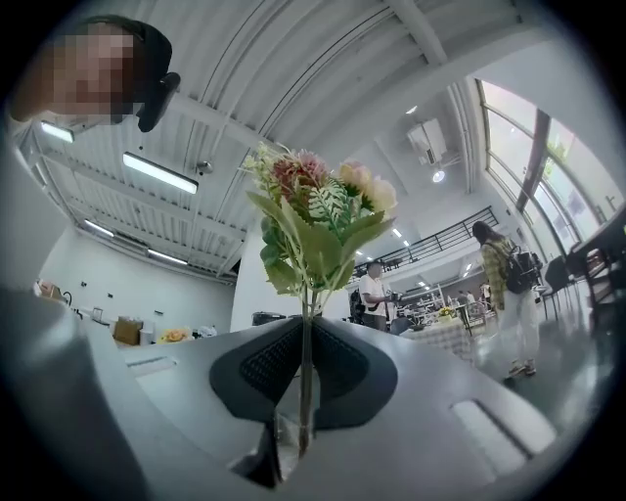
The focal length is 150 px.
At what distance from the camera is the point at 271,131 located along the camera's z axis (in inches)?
53.32

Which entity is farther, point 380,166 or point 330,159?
point 380,166

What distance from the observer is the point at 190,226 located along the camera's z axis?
2680 millimetres

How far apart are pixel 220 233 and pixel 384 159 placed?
5500mm

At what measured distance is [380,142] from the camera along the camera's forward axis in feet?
12.851

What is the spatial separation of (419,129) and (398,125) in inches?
24.70

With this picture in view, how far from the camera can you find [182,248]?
10.882ft

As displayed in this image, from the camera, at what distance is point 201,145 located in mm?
1338

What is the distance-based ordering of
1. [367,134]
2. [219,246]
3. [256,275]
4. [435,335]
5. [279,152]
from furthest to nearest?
[219,246] → [256,275] → [279,152] → [367,134] → [435,335]

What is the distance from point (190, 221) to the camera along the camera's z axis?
7.496 ft

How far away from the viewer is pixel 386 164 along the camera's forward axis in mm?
4641

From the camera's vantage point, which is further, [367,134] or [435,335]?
[367,134]

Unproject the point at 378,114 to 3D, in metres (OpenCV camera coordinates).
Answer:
(0.614, -1.195, 1.018)

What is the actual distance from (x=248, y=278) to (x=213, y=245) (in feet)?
6.181

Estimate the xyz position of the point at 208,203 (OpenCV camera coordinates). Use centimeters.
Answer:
(-173.8, -72.4, 217.5)

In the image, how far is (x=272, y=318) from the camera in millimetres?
2288

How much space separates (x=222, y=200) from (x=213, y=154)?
0.989 metres
